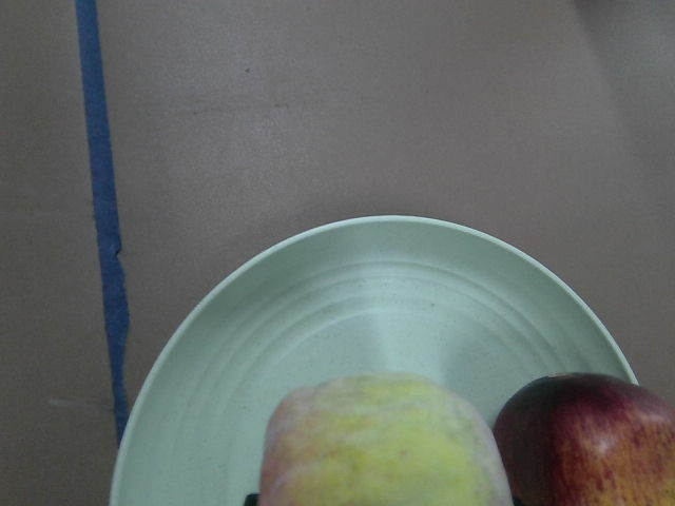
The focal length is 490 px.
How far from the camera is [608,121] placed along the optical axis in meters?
0.298

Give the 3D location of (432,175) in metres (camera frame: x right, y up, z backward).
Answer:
(0.051, 0.041, -0.265)

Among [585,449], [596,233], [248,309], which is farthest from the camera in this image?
[596,233]

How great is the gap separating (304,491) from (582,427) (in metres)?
0.102

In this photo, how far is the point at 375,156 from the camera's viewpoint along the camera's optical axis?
0.857 feet

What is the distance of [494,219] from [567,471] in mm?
134

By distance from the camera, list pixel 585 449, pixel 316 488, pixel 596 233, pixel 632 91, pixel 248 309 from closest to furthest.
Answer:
pixel 316 488
pixel 585 449
pixel 248 309
pixel 596 233
pixel 632 91

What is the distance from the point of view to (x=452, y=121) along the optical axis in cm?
27.6

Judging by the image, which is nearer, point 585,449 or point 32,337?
point 585,449

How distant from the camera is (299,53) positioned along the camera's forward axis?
269mm

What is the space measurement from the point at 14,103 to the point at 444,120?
0.219m

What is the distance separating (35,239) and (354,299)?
0.146 metres

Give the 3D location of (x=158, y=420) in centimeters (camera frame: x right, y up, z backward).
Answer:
(-6.9, -6.4, -18.6)

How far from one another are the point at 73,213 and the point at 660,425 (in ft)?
0.831

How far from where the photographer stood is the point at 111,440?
0.204 m

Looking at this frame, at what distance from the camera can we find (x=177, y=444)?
0.626ft

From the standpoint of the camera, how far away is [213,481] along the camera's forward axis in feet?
0.644

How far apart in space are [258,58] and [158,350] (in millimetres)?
160

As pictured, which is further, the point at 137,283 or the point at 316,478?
the point at 137,283

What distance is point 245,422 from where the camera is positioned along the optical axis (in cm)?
20.5

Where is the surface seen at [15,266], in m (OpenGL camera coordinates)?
(-0.142, -0.006, -0.213)

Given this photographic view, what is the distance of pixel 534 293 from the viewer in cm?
23.0

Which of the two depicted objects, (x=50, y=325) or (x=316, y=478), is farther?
(x=50, y=325)
